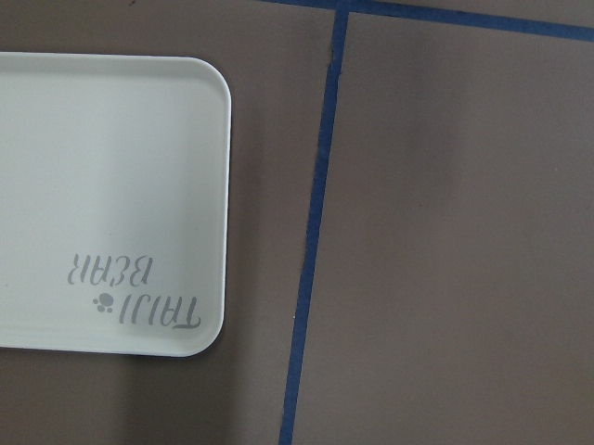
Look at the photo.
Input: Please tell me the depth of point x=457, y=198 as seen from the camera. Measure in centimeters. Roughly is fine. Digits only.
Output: 33
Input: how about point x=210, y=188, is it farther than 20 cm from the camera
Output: yes
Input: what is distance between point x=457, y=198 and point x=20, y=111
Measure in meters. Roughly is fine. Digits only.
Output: 0.34
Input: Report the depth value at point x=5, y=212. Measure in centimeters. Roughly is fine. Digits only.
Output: 33
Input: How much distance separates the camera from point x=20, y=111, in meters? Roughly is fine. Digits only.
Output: 0.33
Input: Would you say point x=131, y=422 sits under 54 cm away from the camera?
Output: yes
